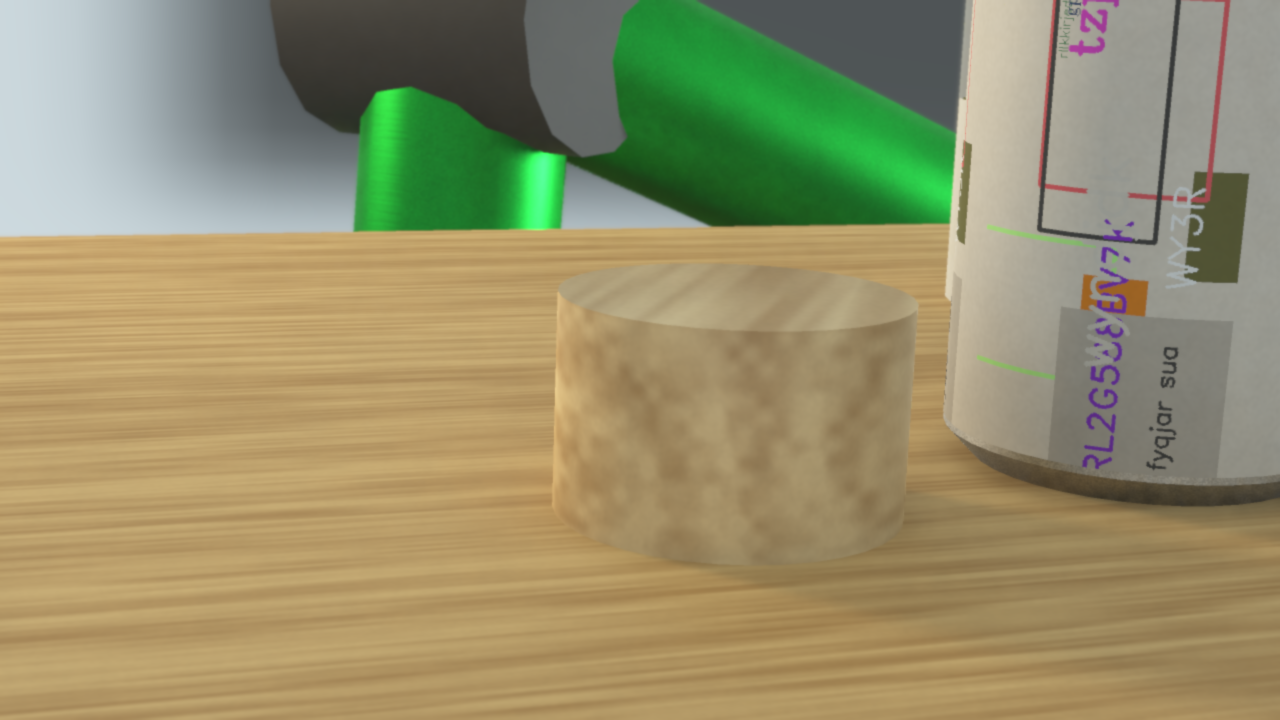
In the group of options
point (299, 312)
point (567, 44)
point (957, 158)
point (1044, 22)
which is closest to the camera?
point (1044, 22)

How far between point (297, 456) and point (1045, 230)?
0.101 m

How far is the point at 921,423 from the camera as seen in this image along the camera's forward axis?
0.905 feet

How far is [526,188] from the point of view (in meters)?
0.551

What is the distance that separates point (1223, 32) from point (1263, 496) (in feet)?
0.199

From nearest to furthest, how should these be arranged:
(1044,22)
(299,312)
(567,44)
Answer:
(1044,22) < (299,312) < (567,44)

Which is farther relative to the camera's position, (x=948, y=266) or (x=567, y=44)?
(x=567, y=44)

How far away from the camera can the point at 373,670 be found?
0.176 metres

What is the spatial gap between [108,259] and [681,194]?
241 millimetres

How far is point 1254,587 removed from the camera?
209mm

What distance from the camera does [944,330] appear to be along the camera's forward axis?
13.55 inches

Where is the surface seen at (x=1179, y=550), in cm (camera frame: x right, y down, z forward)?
(6.4, 2.3, 22.1)

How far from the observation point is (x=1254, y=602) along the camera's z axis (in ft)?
0.669

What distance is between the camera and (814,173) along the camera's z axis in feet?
1.940

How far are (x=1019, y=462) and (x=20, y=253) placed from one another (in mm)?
233

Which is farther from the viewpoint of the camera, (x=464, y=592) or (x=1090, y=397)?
(x=1090, y=397)

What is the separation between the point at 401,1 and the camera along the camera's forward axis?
1.738 ft

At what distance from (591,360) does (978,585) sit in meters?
0.050

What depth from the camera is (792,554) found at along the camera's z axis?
0.211 metres

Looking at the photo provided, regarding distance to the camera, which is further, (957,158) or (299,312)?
(957,158)

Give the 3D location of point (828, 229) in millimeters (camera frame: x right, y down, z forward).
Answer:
(47, -32, 462)

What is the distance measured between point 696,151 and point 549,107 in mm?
65

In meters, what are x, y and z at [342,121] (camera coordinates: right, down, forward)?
(-0.092, -0.073, 0.575)
